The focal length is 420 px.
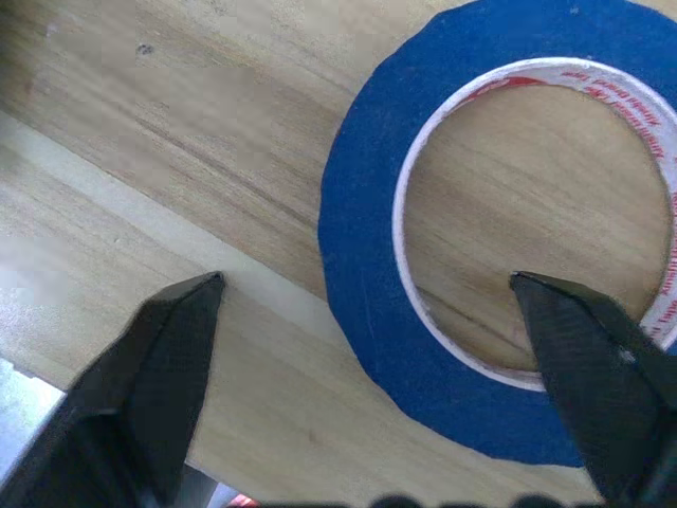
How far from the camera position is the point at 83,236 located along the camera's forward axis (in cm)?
10.7

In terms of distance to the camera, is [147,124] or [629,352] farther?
[147,124]

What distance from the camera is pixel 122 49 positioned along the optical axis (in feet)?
0.345

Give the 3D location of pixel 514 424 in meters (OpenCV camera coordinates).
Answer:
(0.044, 0.042, 0.101)

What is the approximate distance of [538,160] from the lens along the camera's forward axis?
0.111m

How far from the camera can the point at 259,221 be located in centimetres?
10.9

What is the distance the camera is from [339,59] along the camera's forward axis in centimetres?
10.7

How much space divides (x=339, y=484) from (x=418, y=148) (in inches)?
3.51

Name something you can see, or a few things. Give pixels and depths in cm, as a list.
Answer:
- blue tape (366, 349): 10.2 cm

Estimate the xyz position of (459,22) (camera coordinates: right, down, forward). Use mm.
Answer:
(30, -56, 100)

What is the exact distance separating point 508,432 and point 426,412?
0.067ft

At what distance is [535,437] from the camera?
0.102 meters

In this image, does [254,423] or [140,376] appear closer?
[140,376]

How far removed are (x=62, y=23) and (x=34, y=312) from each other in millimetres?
74

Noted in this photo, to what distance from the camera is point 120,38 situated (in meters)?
0.105

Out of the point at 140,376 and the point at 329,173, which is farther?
the point at 329,173

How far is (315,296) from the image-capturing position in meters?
0.107

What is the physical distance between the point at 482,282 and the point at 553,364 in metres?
0.030
